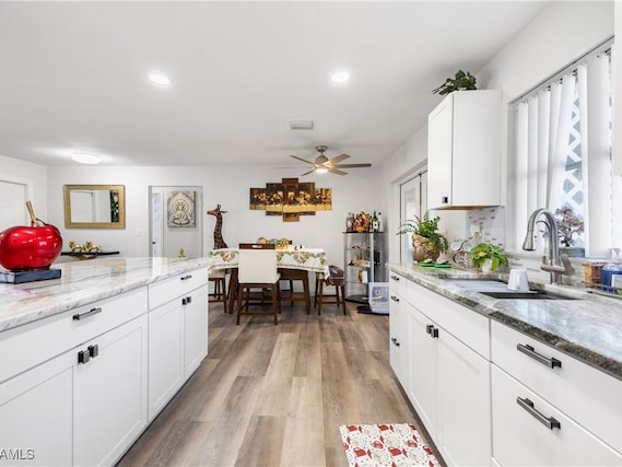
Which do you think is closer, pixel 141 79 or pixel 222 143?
pixel 141 79

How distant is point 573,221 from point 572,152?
1.17 feet

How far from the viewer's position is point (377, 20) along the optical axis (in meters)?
1.70

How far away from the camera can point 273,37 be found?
1848 millimetres

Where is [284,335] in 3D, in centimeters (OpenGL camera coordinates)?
(-30, -113, -340)

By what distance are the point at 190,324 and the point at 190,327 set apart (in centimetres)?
2

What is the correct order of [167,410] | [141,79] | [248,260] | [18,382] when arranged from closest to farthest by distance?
[18,382]
[167,410]
[141,79]
[248,260]

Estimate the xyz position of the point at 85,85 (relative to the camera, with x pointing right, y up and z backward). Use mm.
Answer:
(-1824, 1193, -2446)

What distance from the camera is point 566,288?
4.45ft

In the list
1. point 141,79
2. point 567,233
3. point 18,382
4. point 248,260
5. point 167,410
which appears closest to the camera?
point 18,382

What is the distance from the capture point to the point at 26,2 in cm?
156

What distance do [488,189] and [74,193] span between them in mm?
6430

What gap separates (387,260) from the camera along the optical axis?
5.30m

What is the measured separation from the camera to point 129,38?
1852 mm

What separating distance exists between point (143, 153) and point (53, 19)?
3096 millimetres

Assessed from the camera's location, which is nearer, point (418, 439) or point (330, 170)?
point (418, 439)

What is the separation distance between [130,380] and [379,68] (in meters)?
2.46

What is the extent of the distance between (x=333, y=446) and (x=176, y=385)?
3.53 ft

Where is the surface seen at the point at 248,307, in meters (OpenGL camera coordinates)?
(-0.96, -1.13, -4.65)

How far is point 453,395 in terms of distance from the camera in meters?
1.31

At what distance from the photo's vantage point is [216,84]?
8.05 ft

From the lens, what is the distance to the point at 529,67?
5.77 ft

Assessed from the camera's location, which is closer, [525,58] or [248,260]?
[525,58]
